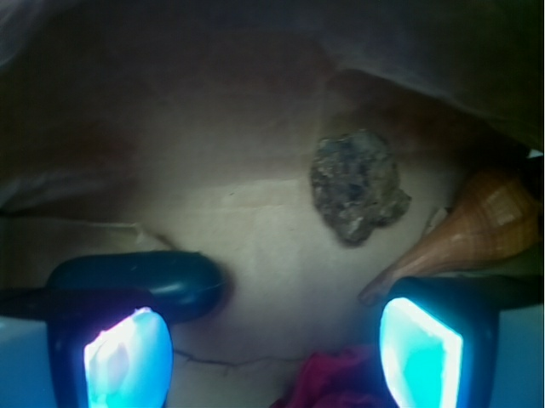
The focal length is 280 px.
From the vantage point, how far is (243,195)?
0.380 feet

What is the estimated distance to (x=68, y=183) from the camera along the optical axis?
0.118 metres

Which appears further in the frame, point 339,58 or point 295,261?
point 295,261

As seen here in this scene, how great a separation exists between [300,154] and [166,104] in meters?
0.052

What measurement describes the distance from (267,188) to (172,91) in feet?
0.165

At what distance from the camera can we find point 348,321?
4.09 inches

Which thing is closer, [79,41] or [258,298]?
[79,41]

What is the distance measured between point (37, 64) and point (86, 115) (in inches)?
0.90

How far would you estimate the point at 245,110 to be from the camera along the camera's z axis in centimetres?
9.9

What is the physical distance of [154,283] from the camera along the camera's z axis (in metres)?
0.088

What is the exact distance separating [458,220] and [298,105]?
6.8cm

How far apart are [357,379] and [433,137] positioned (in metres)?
0.087

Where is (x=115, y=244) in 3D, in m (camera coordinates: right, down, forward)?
(-0.060, 0.015, 0.115)

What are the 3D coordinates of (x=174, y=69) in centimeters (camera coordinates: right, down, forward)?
(-2.6, -4.2, 8.3)

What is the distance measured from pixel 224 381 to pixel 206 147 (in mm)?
91

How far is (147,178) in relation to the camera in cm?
11.8

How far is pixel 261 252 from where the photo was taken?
11.2 centimetres

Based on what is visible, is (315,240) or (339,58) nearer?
(339,58)

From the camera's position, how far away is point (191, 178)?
0.385 feet

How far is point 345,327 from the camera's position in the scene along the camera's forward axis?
0.104 m

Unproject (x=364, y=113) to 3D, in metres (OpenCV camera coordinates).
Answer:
(0.037, -0.033, 0.097)
